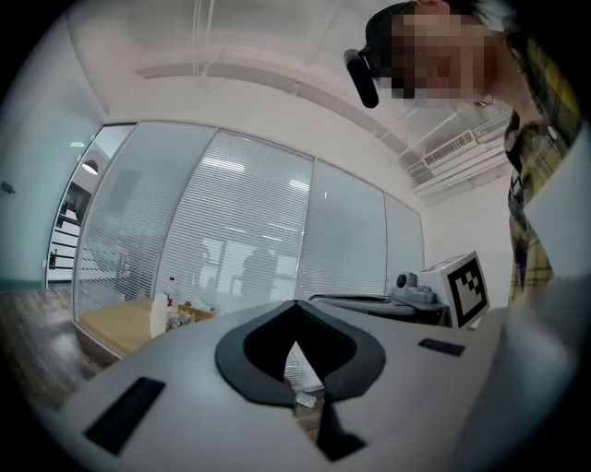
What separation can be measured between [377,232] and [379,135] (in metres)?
1.88

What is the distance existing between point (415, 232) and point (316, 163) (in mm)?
1783

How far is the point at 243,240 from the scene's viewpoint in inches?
39.53

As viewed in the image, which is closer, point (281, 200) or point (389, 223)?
point (281, 200)

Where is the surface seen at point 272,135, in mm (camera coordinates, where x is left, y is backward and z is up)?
(240, -1291, 1040)

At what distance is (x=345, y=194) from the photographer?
4.606ft

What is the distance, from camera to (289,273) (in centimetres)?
105.2

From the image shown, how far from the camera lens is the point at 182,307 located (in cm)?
65.3

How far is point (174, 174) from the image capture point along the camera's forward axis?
0.91m

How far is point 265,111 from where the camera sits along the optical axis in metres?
1.35

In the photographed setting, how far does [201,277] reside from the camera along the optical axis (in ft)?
2.80

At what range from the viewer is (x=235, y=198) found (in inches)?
41.54

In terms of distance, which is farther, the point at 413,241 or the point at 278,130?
the point at 413,241

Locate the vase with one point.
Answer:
[159,316]

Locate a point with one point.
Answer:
[297,302]

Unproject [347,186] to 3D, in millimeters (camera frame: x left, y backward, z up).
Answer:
(-575, -1439, 519)

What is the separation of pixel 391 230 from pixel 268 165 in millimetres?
1609

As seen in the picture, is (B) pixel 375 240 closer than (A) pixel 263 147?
No

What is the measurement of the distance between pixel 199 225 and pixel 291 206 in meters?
0.76
